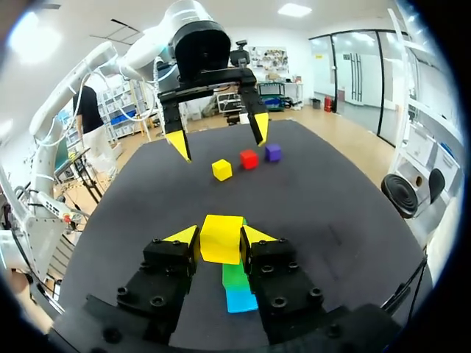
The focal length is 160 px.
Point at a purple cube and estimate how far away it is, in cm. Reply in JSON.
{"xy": [272, 150], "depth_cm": 35.3}
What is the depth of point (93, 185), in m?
1.040
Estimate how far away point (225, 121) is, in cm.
332.3
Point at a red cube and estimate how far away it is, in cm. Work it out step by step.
Location: (249, 158)
Edges: (248, 150), (250, 169)
Size in pixels = sqrt((250 - 248)**2 + (169 - 150)**2) = 19 px
Physical size ~ 4.4 cm
Depth = focal length * physical size / size in pixels = 160 * 4.4 / 19 = 37.1 cm
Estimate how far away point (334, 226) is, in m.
0.187
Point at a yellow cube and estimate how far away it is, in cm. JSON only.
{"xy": [221, 167], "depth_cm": 32.1}
